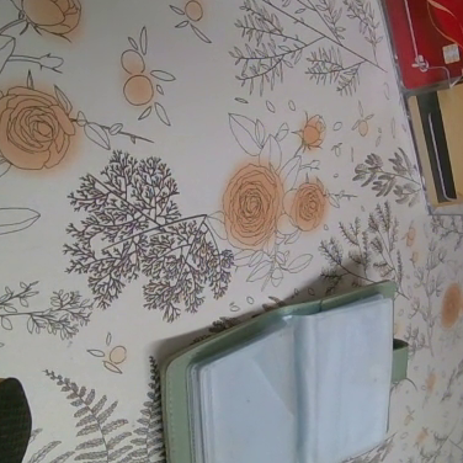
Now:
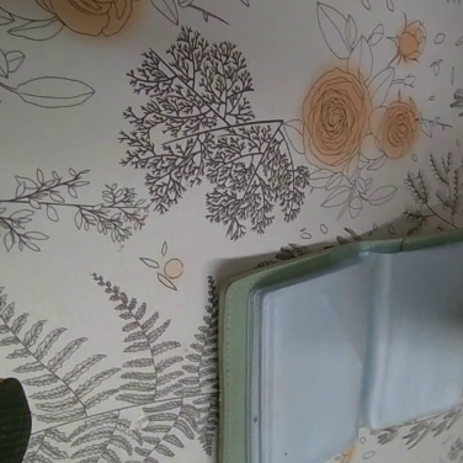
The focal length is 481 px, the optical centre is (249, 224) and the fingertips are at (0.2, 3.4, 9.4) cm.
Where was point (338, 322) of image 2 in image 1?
[268, 382]
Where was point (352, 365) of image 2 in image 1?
[286, 418]
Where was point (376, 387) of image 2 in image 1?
[309, 434]
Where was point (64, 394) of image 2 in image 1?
out of view
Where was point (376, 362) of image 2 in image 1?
[307, 412]
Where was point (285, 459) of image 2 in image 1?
out of view
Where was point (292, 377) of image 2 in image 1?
[231, 437]
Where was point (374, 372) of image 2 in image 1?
[307, 421]
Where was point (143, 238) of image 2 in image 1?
[89, 332]
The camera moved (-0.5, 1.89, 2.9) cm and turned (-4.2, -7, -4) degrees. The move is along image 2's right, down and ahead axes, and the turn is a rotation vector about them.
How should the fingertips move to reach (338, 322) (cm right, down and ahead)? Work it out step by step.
Same point in image 1: (268, 382)
Lens distortion: small
Without the rotation = (268, 382) rotated by (4.2, 7, 4) degrees = (317, 348)
Disparity in y = 348 − 322 = 26 px
Pixels from centre = 348 − 224 = 124 px
Depth = (focal length × move down − pixels from centre × move ahead) ÷ disparity = (481 × 1.89 − 124 × 2.9) ÷ 26 = (909.09 − 359.6) ÷ 26 = 549.49 ÷ 26 = 21.1 cm
Right of the camera = (x − centre x) × depth ÷ focal length = (338 − 249) × 21.1 ÷ 481 = 3.9 cm
Down from the camera = (y − centre y) × depth ÷ focal length = (322 − 224) × 21.1 ÷ 481 = 4.3 cm
From the fingertips = (right, down, depth) − fingertips = (3.9, 4.3, 21.1) − (0.2, 3.4, 9.4) = (3.7, 0.9, 11.7) cm
Is that point where the fingertips would close? no
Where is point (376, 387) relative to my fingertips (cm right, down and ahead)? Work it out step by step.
Same point in image 1: (309, 434)
Lens distortion: small
Without the rotation = (309, 434) rotated by (4.2, 7, 4) degrees = (354, 403)
Disparity in x = 354 − 376 = -22 px
Pixels from centre = 354 − 249 = 105 px
Depth = (focal length × move right − pixels from centre × move ahead) ÷ disparity = (481 × (-0.5) − 105 × 2.9) ÷ (-22) = (-240.5 − 304.5) ÷ (-22) = -545 ÷ (-22) = 24.8 cm
Right of the camera = (x − centre x) × depth ÷ focal length = (376 − 249) × 24.8 ÷ 481 = 6.5 cm
Down from the camera = (y − centre y) × depth ÷ focal length = (387 − 224) × 24.8 ÷ 481 = 8.4 cm
From the fingertips = (right, down, depth) − fingertips = (6.5, 8.4, 24.8) − (0.2, 3.4, 9.4) = (6.3, 5.0, 15.4) cm
Is that point where the fingertips would close? no
